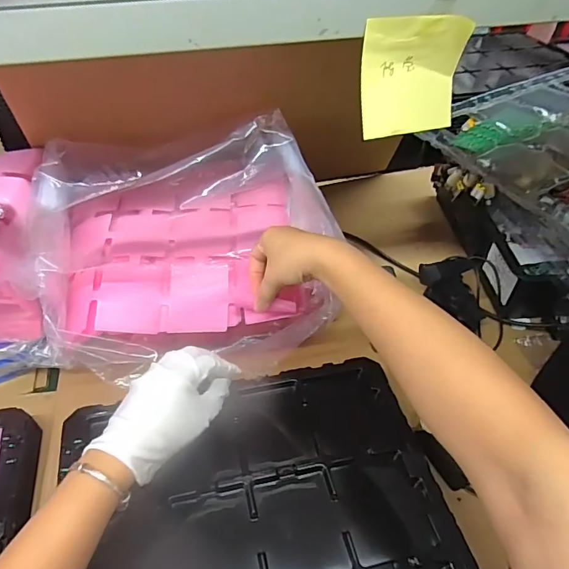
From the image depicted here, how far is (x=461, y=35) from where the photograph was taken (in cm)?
31.4

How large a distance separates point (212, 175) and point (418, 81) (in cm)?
38.0

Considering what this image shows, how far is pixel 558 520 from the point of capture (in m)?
0.24

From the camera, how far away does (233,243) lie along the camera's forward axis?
0.57 metres

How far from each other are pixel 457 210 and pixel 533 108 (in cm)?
18.4

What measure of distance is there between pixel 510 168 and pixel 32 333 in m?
0.71

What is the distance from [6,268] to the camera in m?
0.46

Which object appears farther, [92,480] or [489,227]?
[489,227]

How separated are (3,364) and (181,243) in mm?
282

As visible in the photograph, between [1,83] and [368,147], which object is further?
[368,147]

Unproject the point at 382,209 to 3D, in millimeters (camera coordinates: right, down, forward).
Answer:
(188, -143, 864)

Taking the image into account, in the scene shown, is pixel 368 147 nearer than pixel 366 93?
No

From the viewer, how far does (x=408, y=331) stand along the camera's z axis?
0.34 meters

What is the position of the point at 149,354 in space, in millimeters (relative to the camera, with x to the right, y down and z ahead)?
(-161, 84, 512)

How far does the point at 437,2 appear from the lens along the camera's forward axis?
0.30m

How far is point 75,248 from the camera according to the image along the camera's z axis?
583 millimetres

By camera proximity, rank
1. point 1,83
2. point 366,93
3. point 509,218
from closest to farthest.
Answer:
1. point 366,93
2. point 1,83
3. point 509,218

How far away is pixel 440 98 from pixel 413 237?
0.47m

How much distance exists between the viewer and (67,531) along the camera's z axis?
12.56 inches

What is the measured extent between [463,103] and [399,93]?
0.48 meters

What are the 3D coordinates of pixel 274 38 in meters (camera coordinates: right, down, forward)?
(-0.007, -0.162, 0.296)

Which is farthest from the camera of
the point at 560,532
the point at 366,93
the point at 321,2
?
the point at 366,93

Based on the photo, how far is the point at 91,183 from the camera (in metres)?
0.58
